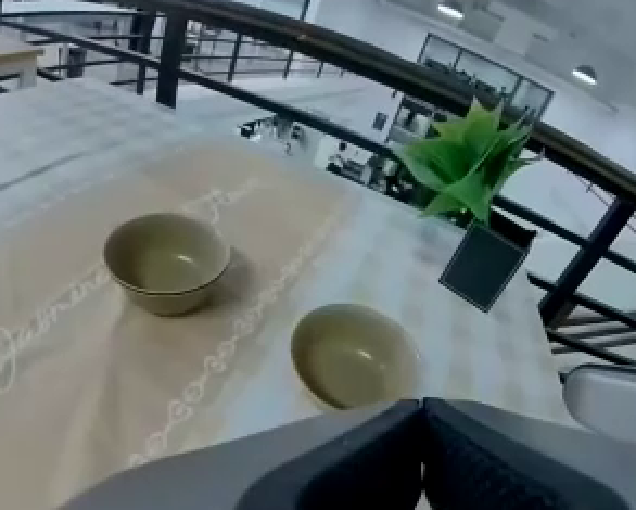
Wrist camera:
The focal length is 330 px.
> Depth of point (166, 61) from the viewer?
Somewhere near 94.0 cm.
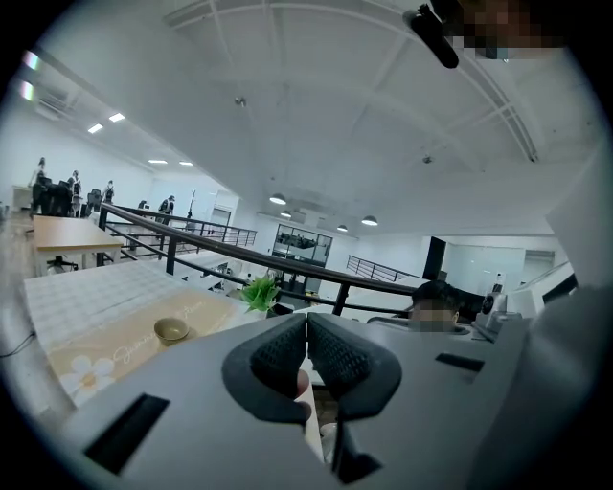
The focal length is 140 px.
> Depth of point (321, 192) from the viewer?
Somewhere near 520.0 cm.
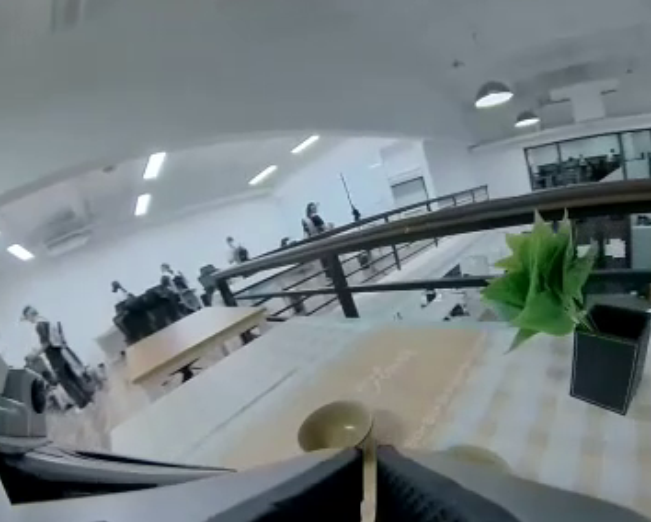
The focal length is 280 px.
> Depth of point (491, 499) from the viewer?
Somewhere near 4.7 cm.
